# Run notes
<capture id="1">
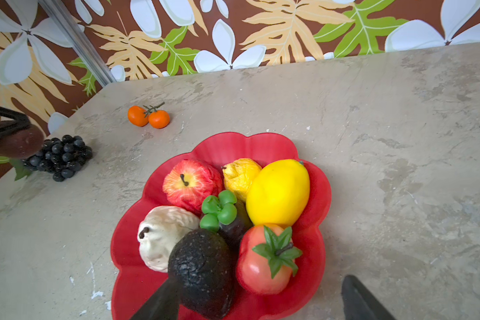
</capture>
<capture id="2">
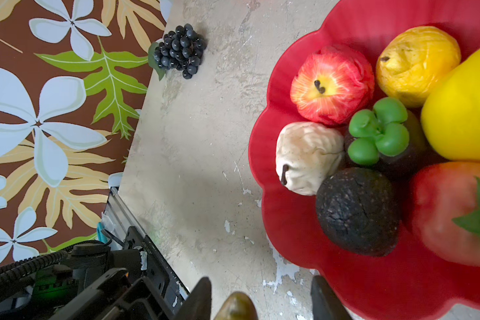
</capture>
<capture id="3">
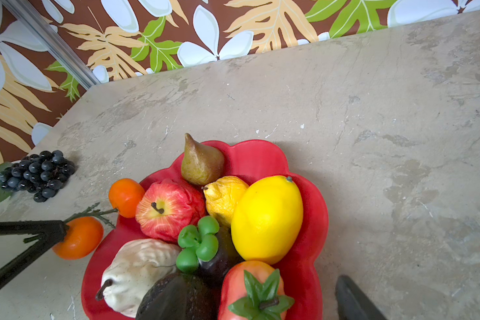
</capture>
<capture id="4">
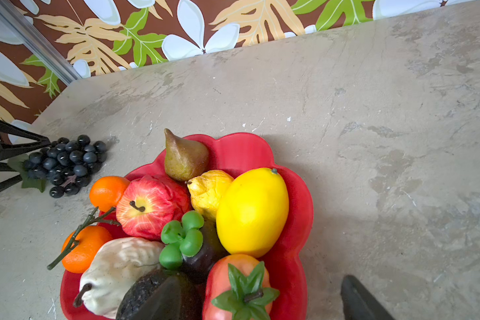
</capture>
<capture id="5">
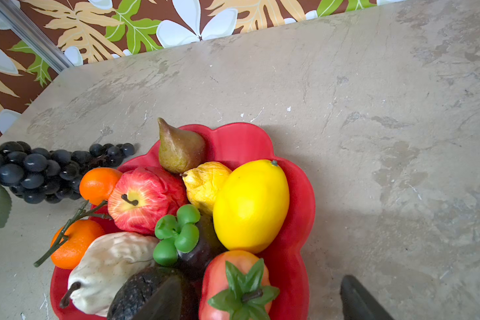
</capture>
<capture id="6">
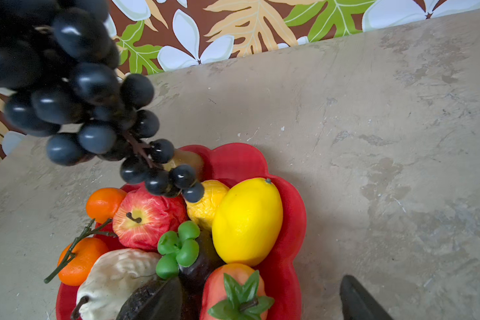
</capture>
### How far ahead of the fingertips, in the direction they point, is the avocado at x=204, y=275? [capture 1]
Around 6.5 centimeters forward.

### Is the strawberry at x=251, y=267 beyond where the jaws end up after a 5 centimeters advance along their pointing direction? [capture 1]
yes

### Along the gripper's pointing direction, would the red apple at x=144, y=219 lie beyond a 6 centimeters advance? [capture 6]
yes

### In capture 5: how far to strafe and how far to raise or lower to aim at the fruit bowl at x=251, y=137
Approximately 0.5 centimeters to the left and 0.1 centimeters up.

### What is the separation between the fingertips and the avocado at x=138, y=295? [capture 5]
roughly 10.2 centimeters

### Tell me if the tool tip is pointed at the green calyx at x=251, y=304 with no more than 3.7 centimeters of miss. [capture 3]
no

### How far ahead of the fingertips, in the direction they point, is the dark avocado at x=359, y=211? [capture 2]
Approx. 5.2 centimeters.

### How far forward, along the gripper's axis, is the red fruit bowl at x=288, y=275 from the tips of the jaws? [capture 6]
About 5.8 centimeters.

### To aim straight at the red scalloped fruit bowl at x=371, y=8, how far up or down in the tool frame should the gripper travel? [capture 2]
Offset is 11.5 centimeters up.

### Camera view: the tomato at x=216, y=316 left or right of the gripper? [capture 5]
Should be left.

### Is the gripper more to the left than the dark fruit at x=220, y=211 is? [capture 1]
no

